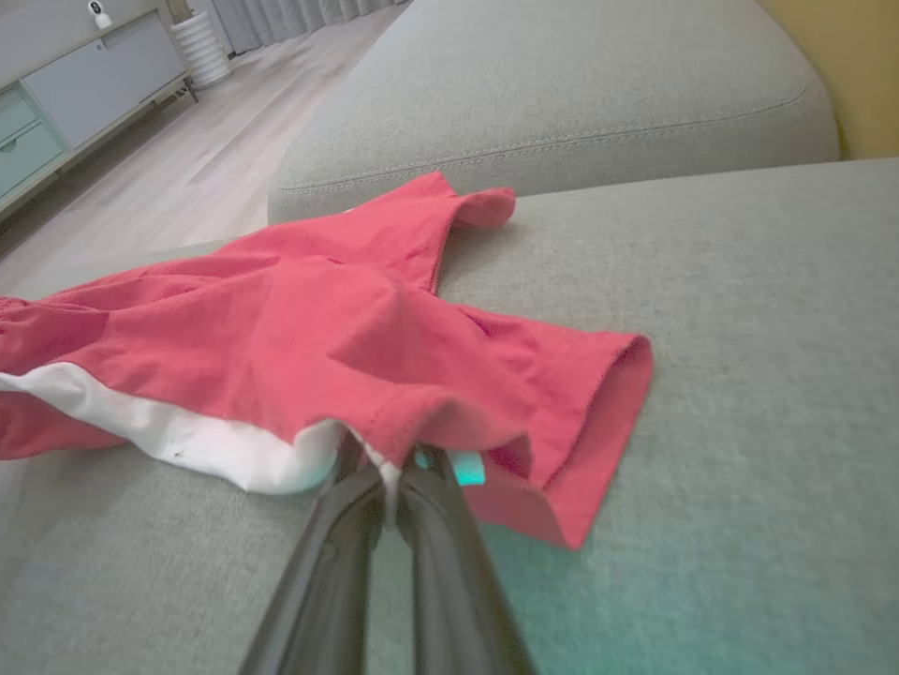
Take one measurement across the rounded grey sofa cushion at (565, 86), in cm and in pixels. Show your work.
Real size ≈ 49.8 cm
Edge pixels: (314, 114), (805, 61)
Apparent size = √((805 − 314)² + (114 − 61)²) = 494 px
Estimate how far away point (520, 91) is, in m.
0.434
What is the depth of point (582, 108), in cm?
39.6
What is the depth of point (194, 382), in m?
0.204
